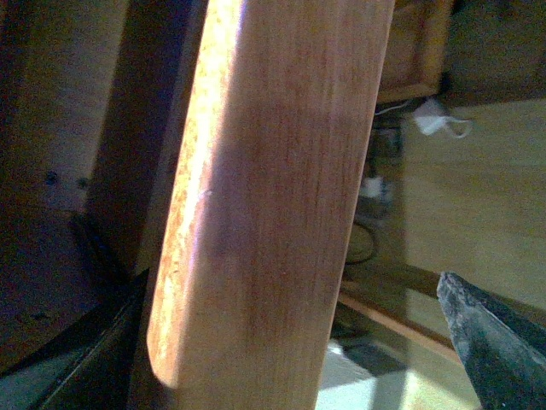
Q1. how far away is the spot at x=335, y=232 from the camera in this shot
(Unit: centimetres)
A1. Its depth is about 8.8 centimetres.

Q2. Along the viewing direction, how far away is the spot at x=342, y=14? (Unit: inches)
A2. Roughly 3.0 inches from the viewpoint.

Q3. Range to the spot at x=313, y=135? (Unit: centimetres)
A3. Estimated at 7.8 centimetres.

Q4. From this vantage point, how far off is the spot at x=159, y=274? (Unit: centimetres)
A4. It's 6.9 centimetres away.

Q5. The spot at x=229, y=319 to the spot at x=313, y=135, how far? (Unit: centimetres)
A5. Best guess: 4.5 centimetres.

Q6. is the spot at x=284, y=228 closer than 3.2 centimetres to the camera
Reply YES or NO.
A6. NO

